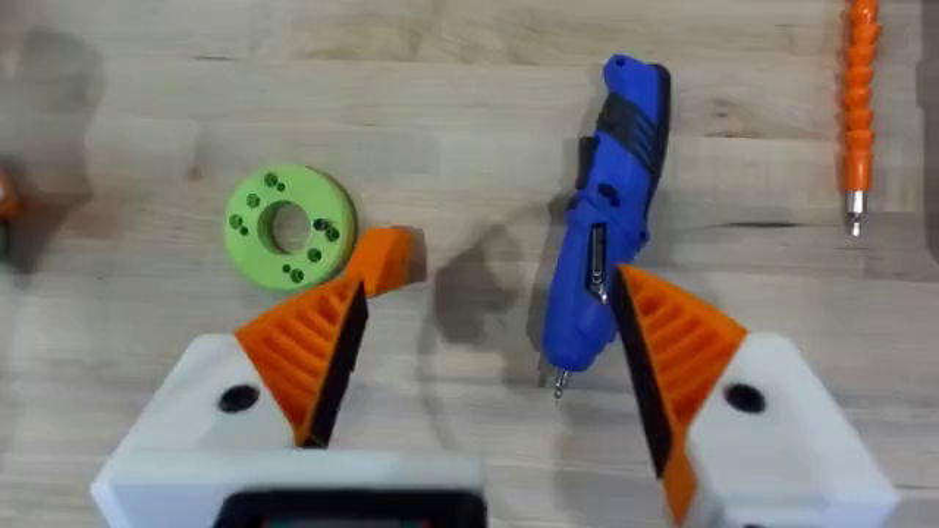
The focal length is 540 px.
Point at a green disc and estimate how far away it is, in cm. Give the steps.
Pixel: (279, 185)
Edge pixels: (225, 232), (354, 221)
Apparent size = sqrt((354 - 225)^2 + (232 - 221)^2) = 129 px
Physical size ≈ 9.0 cm
Distance from the camera = focal length * physical size / apparent size = 540 * 9.0 / 129 = 37.7 cm
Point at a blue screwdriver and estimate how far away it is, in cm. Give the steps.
Pixel: (624, 147)
Edge pixels: (577, 372), (640, 61)
Apparent size = sqrt((640 - 577)^2 + (372 - 61)^2) = 317 px
Physical size ≈ 19.9 cm
Distance from the camera = focal length * physical size / apparent size = 540 * 19.9 / 317 = 33.9 cm
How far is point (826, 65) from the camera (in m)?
0.359
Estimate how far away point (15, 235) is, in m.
0.407
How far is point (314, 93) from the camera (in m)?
0.387
